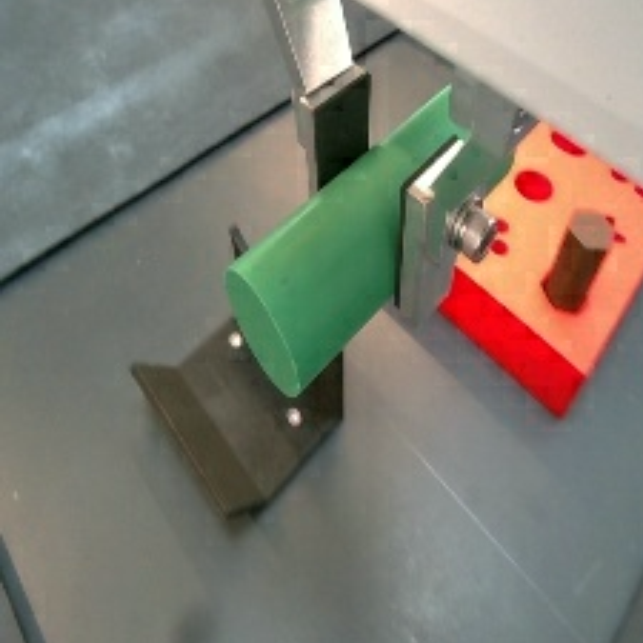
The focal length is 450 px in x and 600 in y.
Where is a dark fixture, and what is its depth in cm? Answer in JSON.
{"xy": [247, 432], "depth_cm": 33.7}
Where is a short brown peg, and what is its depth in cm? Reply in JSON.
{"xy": [578, 261], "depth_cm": 31.2}
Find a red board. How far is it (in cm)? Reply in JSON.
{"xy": [527, 287], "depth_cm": 35.1}
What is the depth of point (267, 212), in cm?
45.6
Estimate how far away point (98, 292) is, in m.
0.405
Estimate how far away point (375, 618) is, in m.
0.287
